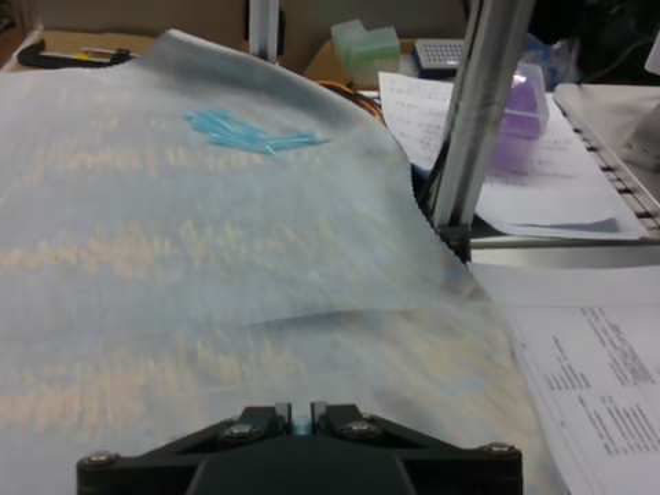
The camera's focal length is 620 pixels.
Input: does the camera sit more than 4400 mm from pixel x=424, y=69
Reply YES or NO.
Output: NO
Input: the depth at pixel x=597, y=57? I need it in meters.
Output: That's 2.289 m.
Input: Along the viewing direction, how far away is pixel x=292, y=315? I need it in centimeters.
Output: Close to 45.4 cm.
